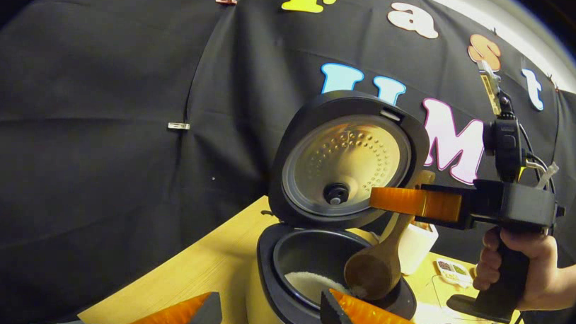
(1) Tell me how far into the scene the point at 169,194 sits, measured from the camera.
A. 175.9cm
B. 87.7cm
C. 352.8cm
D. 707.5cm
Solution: B. 87.7cm
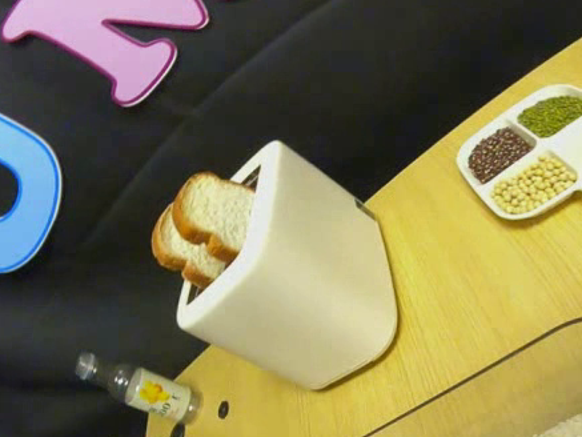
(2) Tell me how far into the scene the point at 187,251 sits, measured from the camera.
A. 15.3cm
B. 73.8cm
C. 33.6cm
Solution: C. 33.6cm
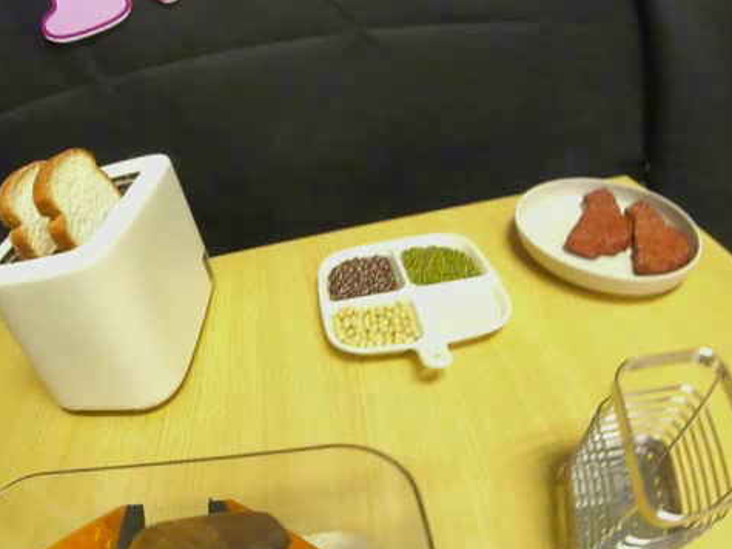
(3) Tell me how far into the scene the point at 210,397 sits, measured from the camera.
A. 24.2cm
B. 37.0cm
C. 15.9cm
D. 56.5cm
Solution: B. 37.0cm
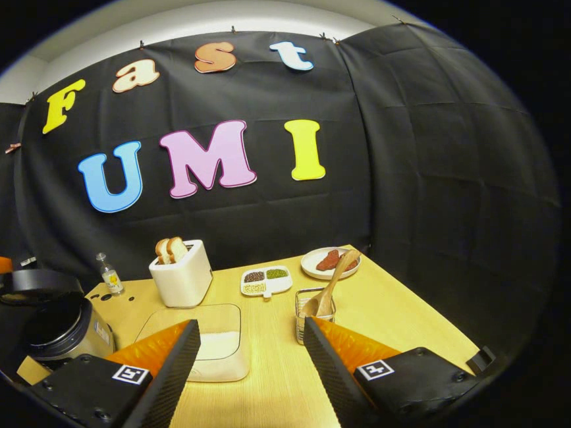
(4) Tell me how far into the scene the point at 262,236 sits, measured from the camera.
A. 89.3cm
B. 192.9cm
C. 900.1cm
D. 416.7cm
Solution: A. 89.3cm
